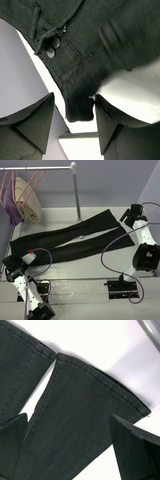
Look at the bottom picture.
> On which side, left or right, of the fingers is the hem near x=101, y=377?
right
> How much farther forward along the tool axis is the hem near x=101, y=377 than the fingertips? No need to be exact. Spell it out.
one hundred thirty-five millimetres
